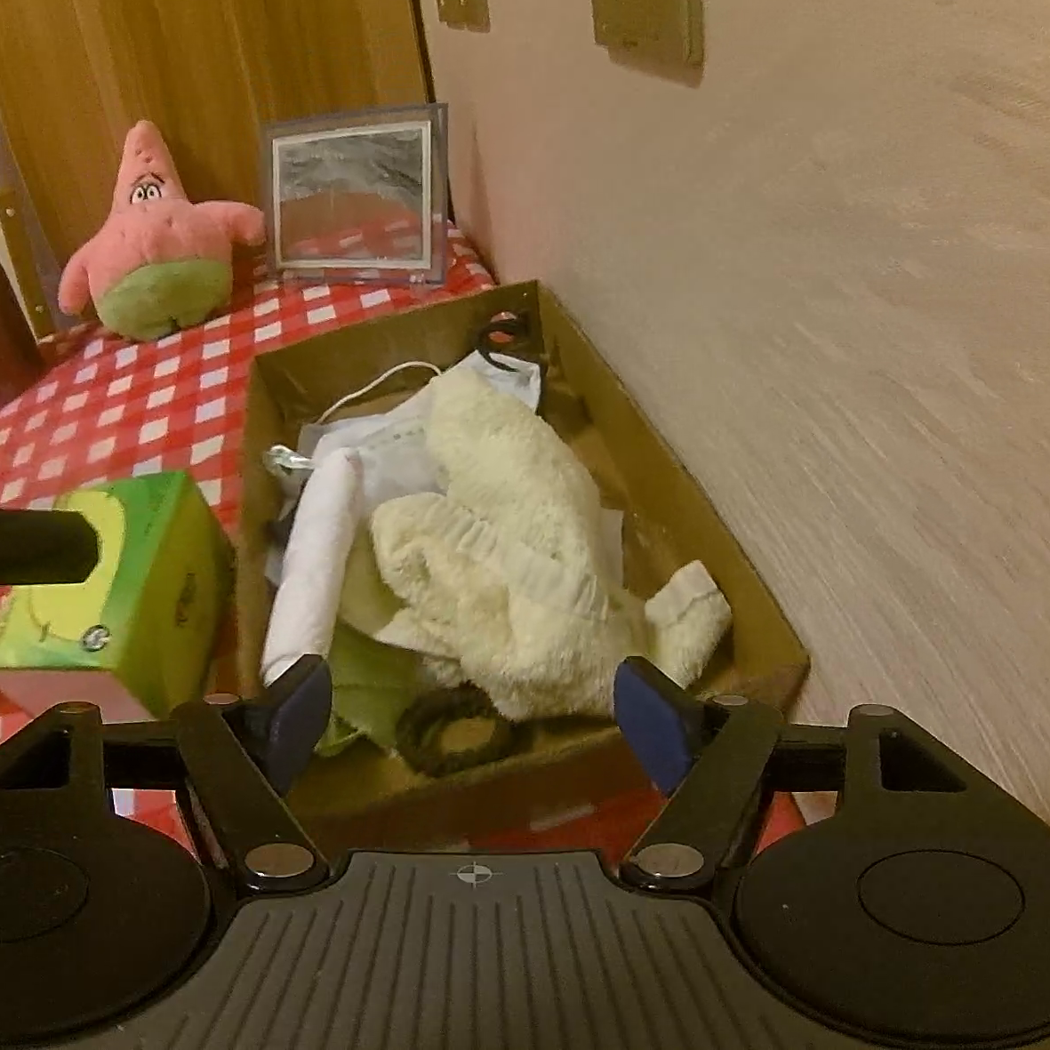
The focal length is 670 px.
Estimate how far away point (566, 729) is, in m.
0.281
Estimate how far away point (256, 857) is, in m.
0.061
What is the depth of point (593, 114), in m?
0.287
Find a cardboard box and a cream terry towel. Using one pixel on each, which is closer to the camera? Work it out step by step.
Cardboard box: pixel (383, 814), depth ≈ 22.1 cm
Cream terry towel: pixel (497, 570), depth ≈ 27.5 cm
Depths: 22.1 < 27.5
Closer: cardboard box
